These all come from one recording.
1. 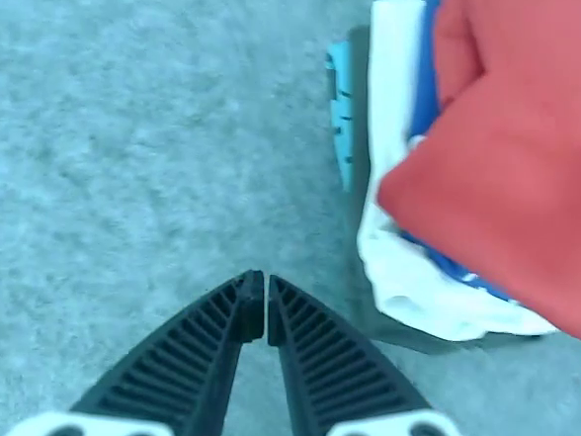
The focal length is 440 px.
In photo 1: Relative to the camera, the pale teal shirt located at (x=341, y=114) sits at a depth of 0.255 m.
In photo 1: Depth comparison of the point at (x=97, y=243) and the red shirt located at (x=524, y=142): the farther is the point at (x=97, y=243).
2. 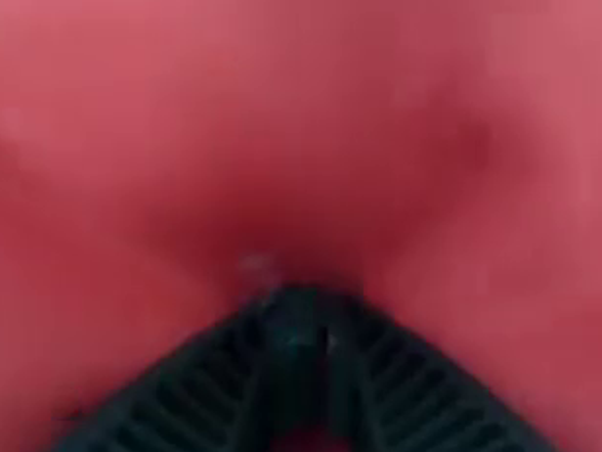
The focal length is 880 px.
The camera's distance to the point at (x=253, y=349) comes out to 0.122 m.
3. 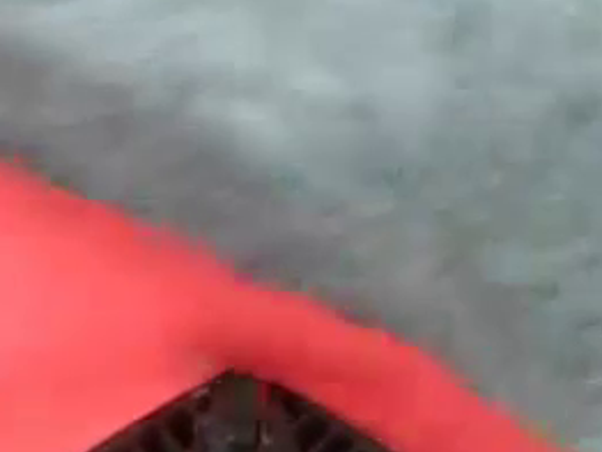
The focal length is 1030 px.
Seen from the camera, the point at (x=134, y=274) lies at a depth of 0.132 m.
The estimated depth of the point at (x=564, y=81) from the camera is 0.132 m.
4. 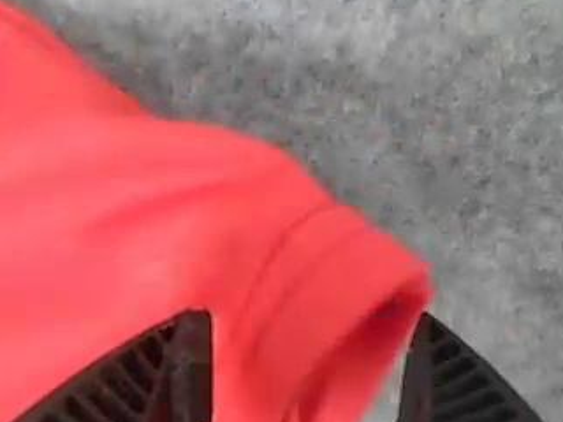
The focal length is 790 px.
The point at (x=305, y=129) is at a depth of 0.173 m.
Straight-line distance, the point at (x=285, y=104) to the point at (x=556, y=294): 0.078 m.
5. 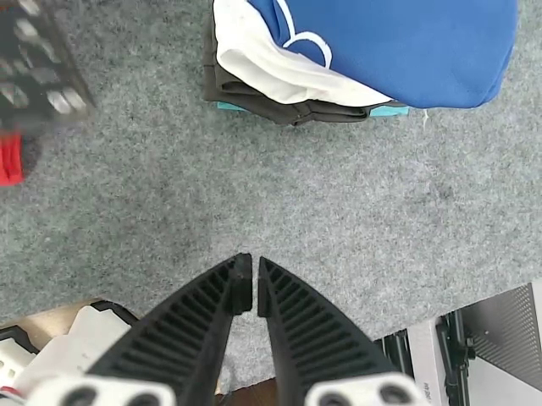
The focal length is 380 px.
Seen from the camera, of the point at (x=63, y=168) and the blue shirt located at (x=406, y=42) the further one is the point at (x=63, y=168).
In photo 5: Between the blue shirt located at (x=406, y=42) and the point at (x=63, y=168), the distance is 0.201 m.
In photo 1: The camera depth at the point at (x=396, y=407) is 0.083 m.
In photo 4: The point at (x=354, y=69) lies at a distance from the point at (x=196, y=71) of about 0.034 m.
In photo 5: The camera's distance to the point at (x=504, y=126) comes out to 0.316 m.
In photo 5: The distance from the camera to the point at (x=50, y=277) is 0.229 m.
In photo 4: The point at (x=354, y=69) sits 0.170 m from the camera.
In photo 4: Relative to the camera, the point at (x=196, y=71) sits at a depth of 0.168 m.
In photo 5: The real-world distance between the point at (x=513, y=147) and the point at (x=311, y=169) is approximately 0.183 m.
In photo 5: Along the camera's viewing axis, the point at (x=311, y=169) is 0.270 m out.
